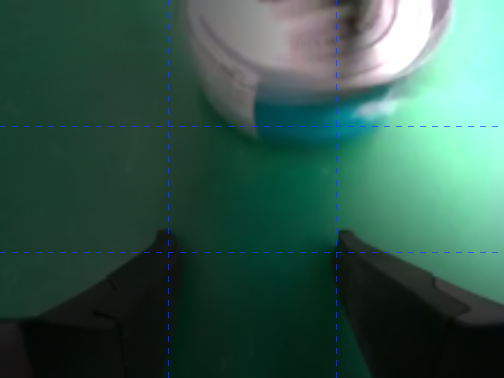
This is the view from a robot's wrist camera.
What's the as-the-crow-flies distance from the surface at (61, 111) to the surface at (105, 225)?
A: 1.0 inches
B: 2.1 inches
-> B
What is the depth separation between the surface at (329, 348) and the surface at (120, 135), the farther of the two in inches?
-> 0.8 inches
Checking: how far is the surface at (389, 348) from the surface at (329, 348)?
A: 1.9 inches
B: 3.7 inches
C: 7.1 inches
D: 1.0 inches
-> D
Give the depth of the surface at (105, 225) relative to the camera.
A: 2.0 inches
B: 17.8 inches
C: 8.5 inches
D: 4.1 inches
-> D
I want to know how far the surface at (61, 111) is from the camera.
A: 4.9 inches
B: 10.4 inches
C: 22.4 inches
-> A
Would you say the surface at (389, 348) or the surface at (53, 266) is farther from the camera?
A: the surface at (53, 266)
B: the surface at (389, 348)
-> A
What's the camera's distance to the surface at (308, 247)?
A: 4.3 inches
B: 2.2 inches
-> A
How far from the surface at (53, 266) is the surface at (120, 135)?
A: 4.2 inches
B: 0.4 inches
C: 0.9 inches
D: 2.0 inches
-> D
